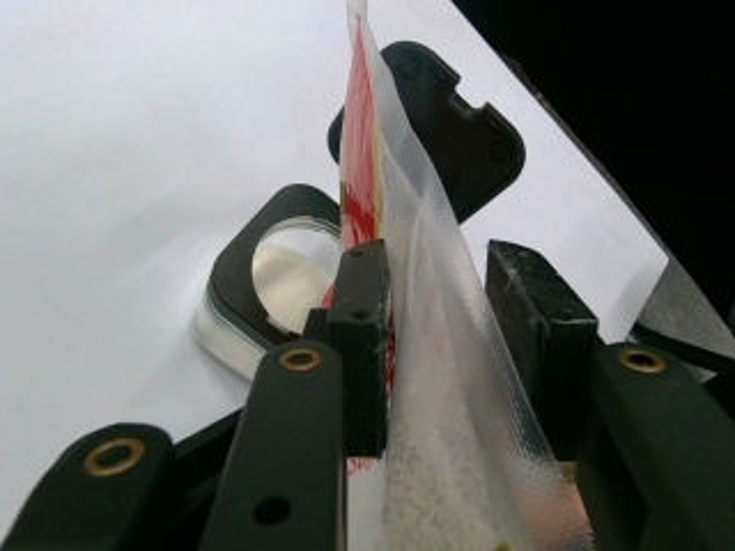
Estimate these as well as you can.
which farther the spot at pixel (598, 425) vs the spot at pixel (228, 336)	The spot at pixel (228, 336).
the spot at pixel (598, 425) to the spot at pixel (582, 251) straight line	370 millimetres.
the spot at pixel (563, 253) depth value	401 millimetres.
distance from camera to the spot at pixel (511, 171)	191 millimetres.
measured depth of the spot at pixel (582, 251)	411 millimetres.
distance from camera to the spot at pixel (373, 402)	82 millimetres.
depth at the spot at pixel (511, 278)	93 millimetres.
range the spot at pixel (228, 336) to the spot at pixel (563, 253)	286 millimetres.
